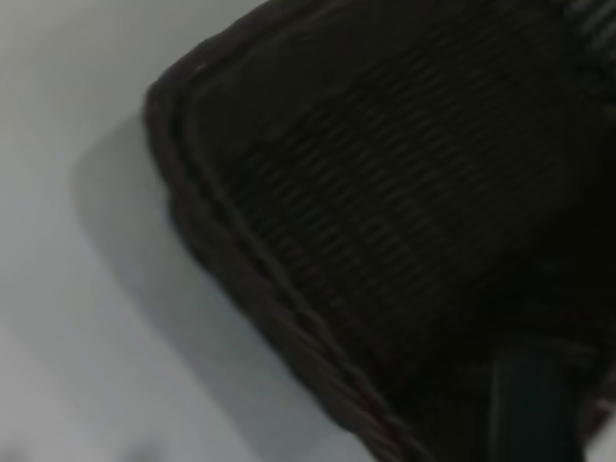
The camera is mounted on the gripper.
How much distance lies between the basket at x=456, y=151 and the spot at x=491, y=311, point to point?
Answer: 0.084 meters
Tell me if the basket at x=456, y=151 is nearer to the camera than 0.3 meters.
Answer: No
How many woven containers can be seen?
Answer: There is one woven container in view.
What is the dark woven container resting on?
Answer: The dark woven container is resting on a pale, whitish surface.
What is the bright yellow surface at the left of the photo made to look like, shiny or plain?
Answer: It's plain, but whitish-grey, not yellow.
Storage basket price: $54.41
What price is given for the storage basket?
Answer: $54.41
